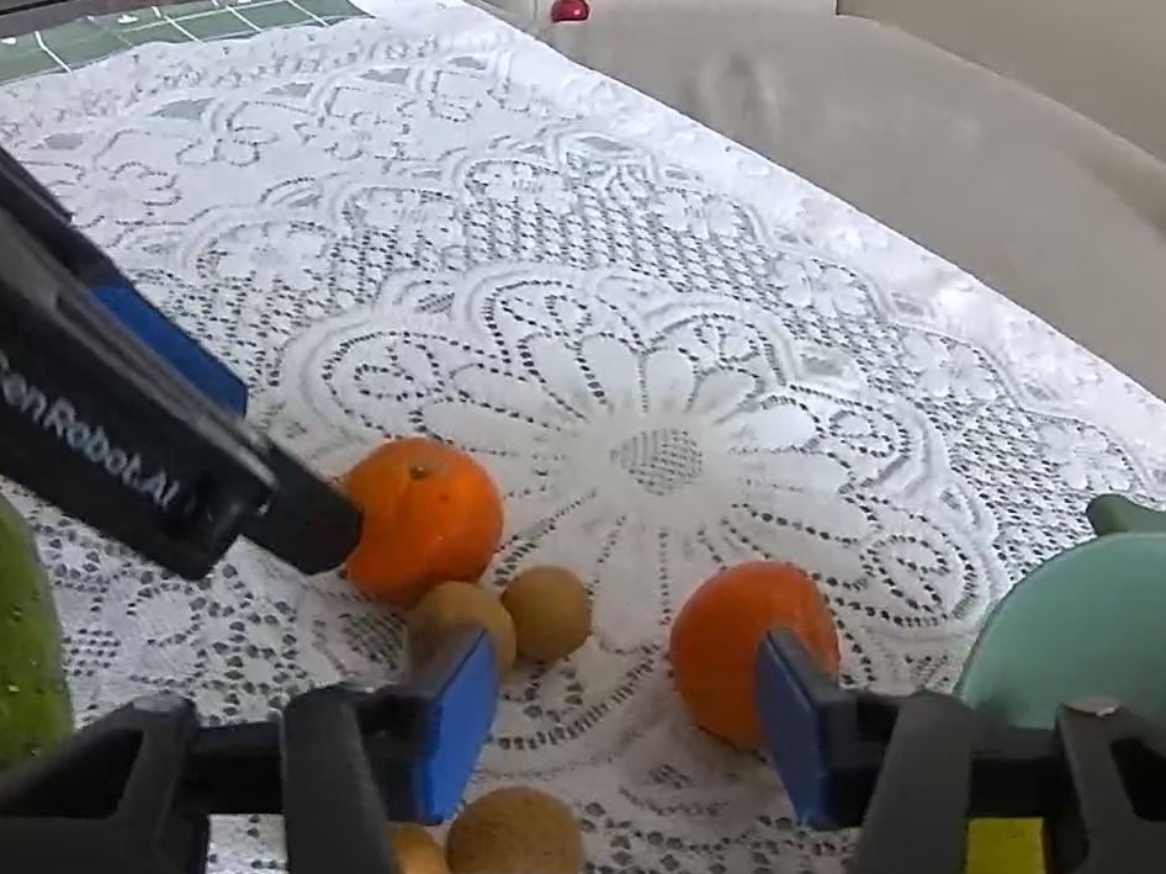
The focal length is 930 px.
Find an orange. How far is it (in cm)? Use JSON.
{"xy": [720, 623], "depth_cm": 21.3}
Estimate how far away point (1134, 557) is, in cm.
19.2
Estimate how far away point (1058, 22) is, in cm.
101.7
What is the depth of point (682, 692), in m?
0.217
